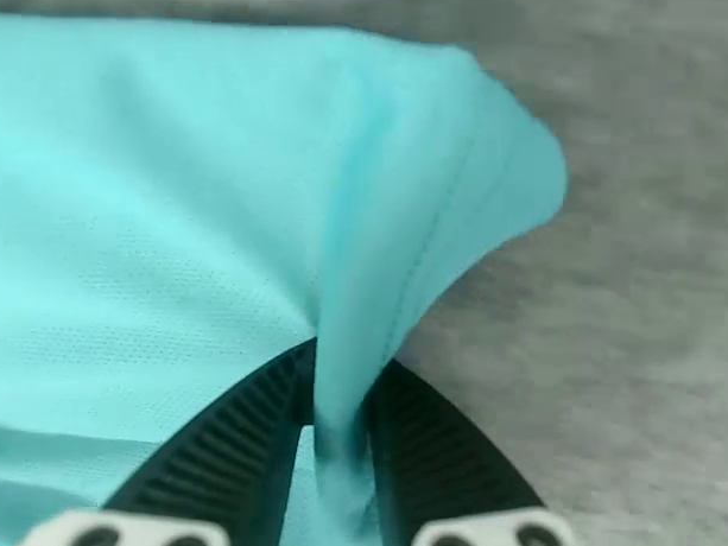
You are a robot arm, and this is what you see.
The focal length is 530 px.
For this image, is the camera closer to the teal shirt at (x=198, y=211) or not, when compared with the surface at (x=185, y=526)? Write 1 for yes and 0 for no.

0

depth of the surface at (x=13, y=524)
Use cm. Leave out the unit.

14.9

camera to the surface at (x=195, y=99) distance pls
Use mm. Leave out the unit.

98

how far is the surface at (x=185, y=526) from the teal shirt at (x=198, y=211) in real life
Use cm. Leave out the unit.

5.9

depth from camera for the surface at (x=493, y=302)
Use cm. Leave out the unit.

12.1

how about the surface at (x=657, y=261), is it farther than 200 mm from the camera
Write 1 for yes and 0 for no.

0

